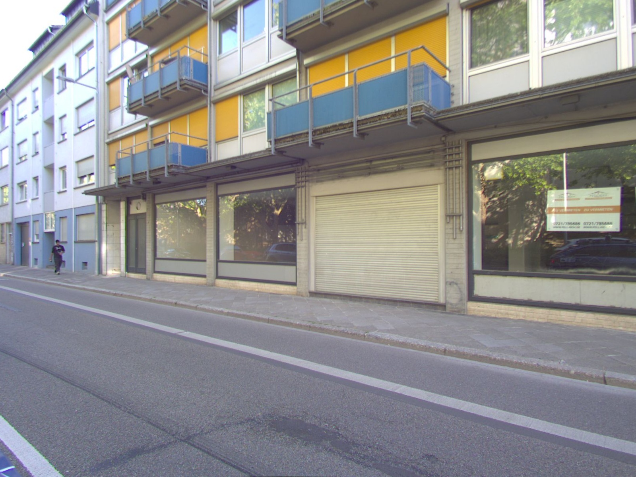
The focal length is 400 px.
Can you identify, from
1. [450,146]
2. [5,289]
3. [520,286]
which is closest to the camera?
[520,286]

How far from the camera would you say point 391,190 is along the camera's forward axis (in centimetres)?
914

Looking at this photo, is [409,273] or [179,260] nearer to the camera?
[409,273]

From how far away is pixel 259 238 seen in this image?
20.0 metres

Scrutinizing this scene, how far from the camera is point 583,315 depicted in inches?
273

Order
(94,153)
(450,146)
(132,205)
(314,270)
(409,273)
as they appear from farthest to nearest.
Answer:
1. (94,153)
2. (132,205)
3. (314,270)
4. (409,273)
5. (450,146)

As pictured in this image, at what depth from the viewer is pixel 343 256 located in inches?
387

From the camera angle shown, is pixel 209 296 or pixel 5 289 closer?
pixel 209 296

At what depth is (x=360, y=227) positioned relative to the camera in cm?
960

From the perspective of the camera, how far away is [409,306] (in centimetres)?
875

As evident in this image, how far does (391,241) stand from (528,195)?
5.94 meters

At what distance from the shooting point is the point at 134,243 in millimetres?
16260

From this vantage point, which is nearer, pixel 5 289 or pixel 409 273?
pixel 409 273

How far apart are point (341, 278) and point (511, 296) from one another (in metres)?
3.77

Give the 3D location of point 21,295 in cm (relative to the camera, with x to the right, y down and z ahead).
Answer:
(-948, 178, 1201)

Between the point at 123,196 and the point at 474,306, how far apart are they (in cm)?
1471

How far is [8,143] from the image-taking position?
93.1ft

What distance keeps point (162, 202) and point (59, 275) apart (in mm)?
9151

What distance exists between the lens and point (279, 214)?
21220 mm

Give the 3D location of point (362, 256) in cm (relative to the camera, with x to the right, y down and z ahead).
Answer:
(104, 42, 954)

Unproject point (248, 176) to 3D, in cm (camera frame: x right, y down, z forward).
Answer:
(-213, -183, 1188)

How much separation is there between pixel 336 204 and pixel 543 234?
27.9ft

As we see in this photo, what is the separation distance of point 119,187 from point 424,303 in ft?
38.1
